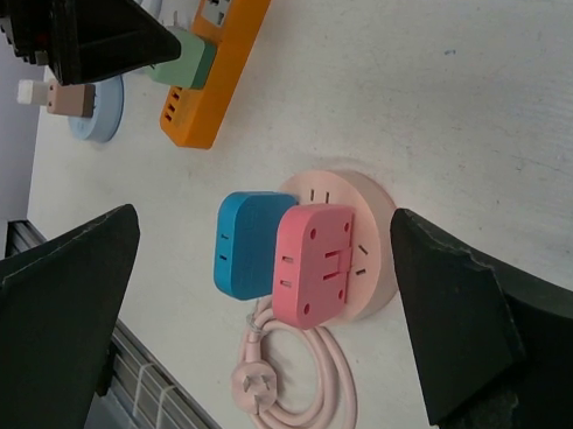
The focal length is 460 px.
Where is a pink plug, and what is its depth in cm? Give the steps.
Pixel: (314, 232)
Edge pixels: (308, 329), (318, 204)
Span in pixels = √((318 − 308)² + (329 − 204)²) = 125 px
Actual span ≈ 6.7 cm
Depth = focal length × actual span / span in pixels = 460 × 6.7 / 125 = 24.7 cm
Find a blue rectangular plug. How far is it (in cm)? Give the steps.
Pixel: (250, 217)
Edge pixels: (232, 296), (261, 192)
Span in pixels = √((261 − 232)² + (296 − 192)²) = 108 px
Actual span ≈ 6.3 cm
Depth = focal length × actual span / span in pixels = 460 × 6.3 / 108 = 26.8 cm
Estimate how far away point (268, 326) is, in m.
0.355
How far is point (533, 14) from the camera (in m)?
0.236
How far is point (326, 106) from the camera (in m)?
0.331
